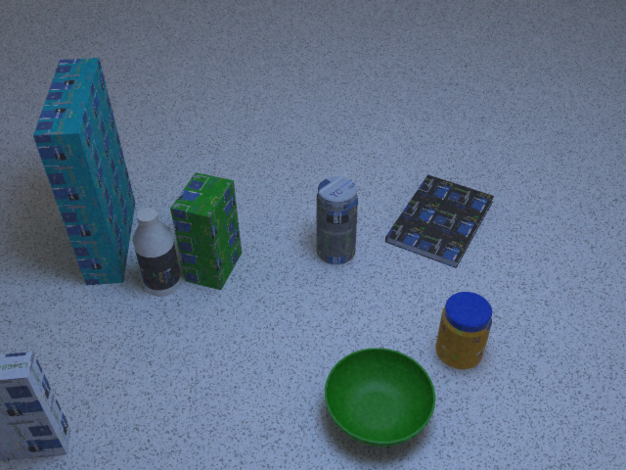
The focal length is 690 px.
Out of the spot at pixel (141,191) and the spot at pixel (173,55), closest to the camera is the spot at pixel (141,191).
Out of the spot at pixel (417,399) and the spot at pixel (294,164), closest to the camera is the spot at pixel (417,399).
Out of the spot at pixel (112,404) and the spot at pixel (433,141), closest to the camera is the spot at pixel (112,404).
The jar at (336,219) sits 106.1 centimeters from the camera.
From the lens, the box at (207,230) is about 101.1 centimeters away.
Measured in 3D, the distance from the jar at (336,219) to the box at (207,230) is 19.8 centimeters.
Seen from the camera, the spot at pixel (402,233) lies at a depth of 117.0 centimeters.
